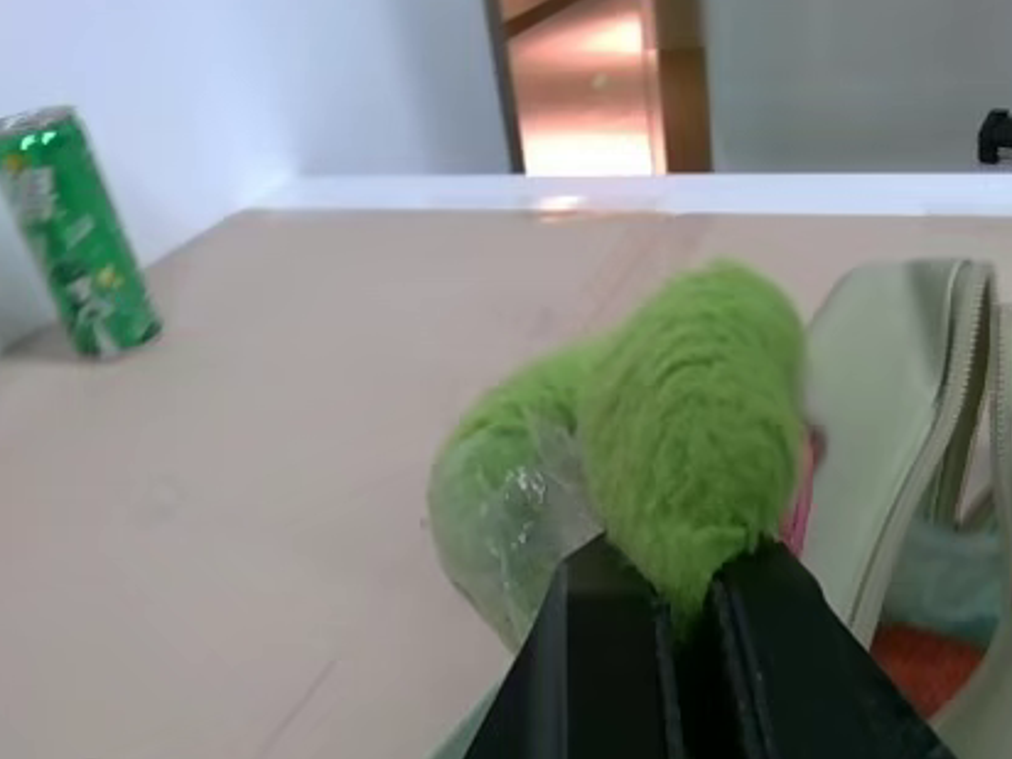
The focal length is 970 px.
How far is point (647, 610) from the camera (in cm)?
7.6
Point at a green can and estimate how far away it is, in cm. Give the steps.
Position in the image: (40, 153)
Edges: (32, 249), (114, 211)
Apparent span = sqrt((114 - 32)**2 + (249 - 211)**2) = 90 px
Real span ~ 5.1 cm
Distance from the camera = focal length * real span / apparent span = 970 * 5.1 / 90 = 55.0 cm
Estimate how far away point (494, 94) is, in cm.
119.4
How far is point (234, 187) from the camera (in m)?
0.800
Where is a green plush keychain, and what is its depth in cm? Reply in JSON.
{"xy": [657, 435], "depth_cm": 7.9}
